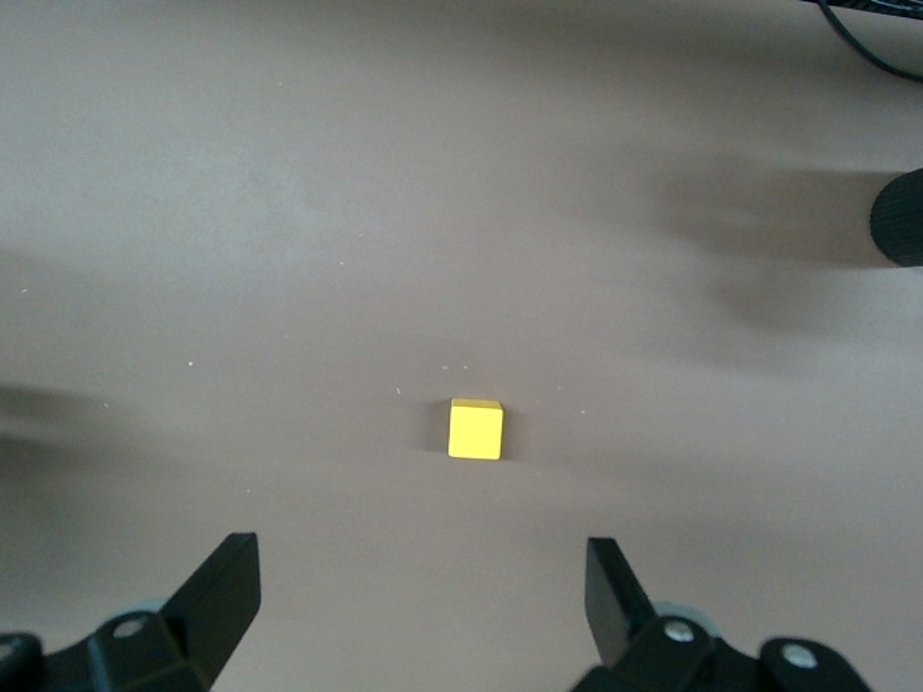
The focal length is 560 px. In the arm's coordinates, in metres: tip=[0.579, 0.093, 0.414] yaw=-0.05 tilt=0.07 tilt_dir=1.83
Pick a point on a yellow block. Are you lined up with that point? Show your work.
Yellow block: pixel (475, 428)
Where the gripper would land: (460, 386)
Offset right in the picture ≈ 0.015 m
Offset up in the picture ≈ -0.035 m
Picture right, in the arm's axes = (cos(yaw), sin(yaw)) = (cos(-0.05), sin(-0.05)) = (0.999, -0.050)
Picture up, in the arm's axes = (-sin(yaw), cos(yaw)) = (0.050, 0.999)
Move = offset right * picture right + offset up * picture up = 0.015 * (0.999, -0.050) + (-0.035) * (0.050, 0.999) = (0.013, -0.036) m
New position = tip + move = (0.579, 0.093) + (0.013, -0.036) = (0.592, 0.057) m
Length of the move = sqrt(0.013^2 + (-0.036)^2) = 0.038 m
Lined up (within 0.02 m)? 0.038 >= 0.02, so no
